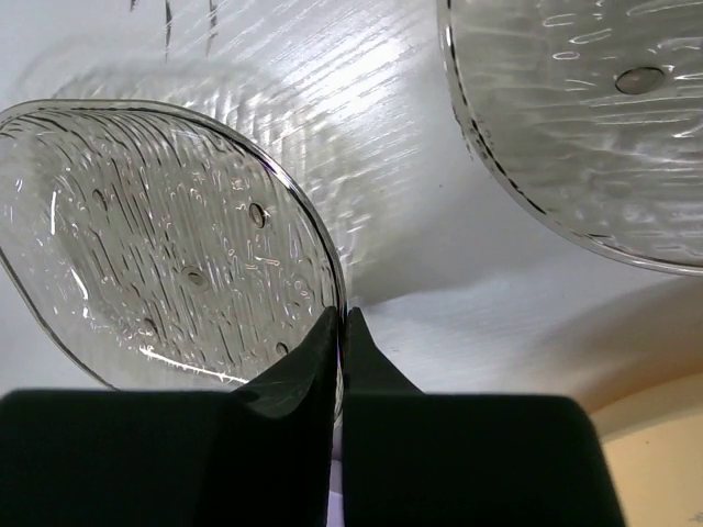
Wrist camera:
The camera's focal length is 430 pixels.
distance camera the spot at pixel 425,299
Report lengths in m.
The camera is 0.144 metres from the spot at pixel 425,299.

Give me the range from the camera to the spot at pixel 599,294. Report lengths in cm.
12.5 centimetres, roughly.

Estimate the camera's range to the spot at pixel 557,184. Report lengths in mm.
Roughly 112 millimetres from the viewpoint.

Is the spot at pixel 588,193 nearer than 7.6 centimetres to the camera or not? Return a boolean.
false

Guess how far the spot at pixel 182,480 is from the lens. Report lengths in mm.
30 millimetres or so.

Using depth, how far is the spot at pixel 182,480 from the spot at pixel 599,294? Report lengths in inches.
I'd say 5.0 inches.

